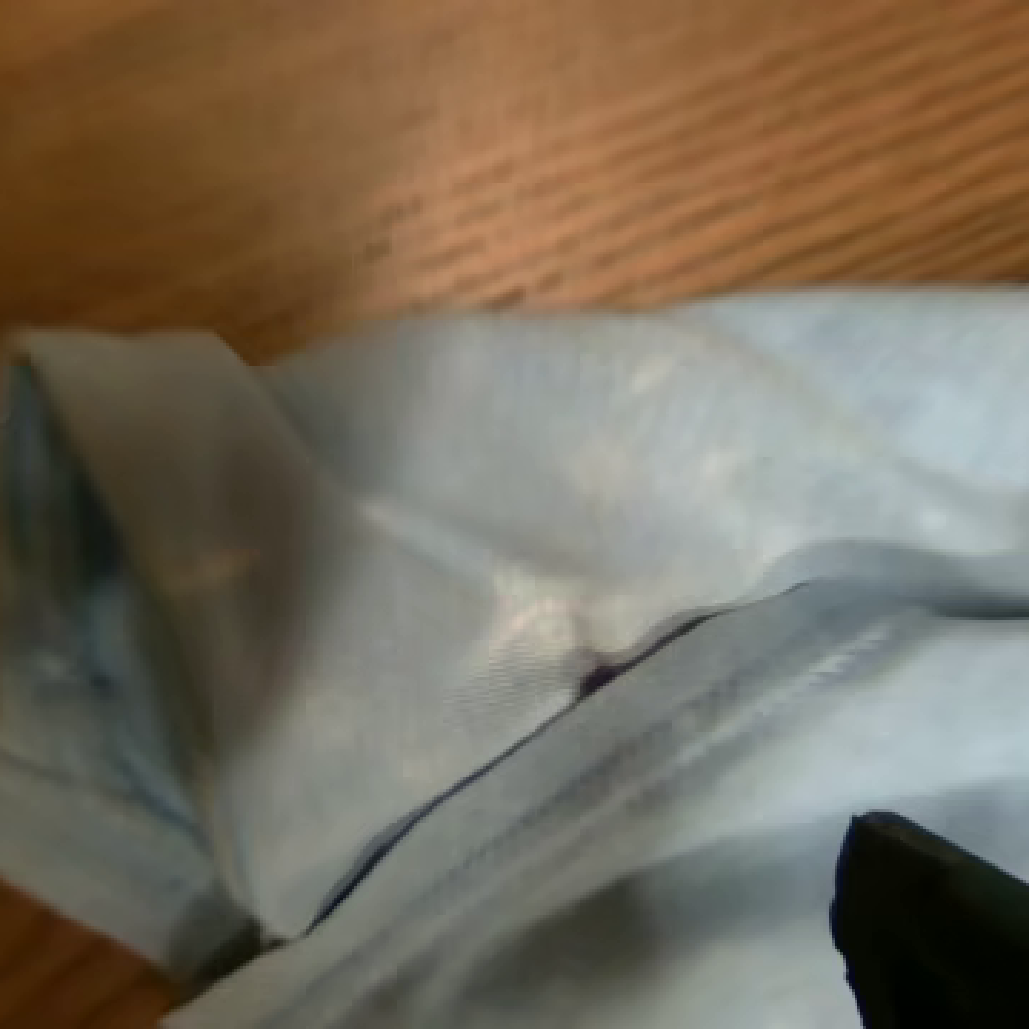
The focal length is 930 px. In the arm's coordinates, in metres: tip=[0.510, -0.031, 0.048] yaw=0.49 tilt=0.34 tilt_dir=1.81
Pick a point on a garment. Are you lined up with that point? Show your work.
Garment: pixel (370, 555)
Spot straight below the gripper: (374, 738)
Offset right in the picture ~ -0.001 m
Offset up in the picture ~ 0.024 m
Picture right, in the arm's axes = (cos(yaw), sin(yaw)) = (cos(0.49), sin(0.49)) = (0.882, 0.471)
Picture up, in the arm's axes = (-sin(yaw), cos(yaw)) = (-0.471, 0.882)
Move = offset right * picture right + offset up * picture up = -0.001 * (0.882, 0.471) + 0.024 * (-0.471, 0.882) = (-0.012, 0.021) m
New position = tip + move = (0.510, -0.031) + (-0.012, 0.021) = (0.498, -0.010) m
Distance to move = sqrt((-0.012)**2 + 0.021**2) = 0.024 m
Lined up (within 0.02 m)? 0.024 >= 0.02, so no
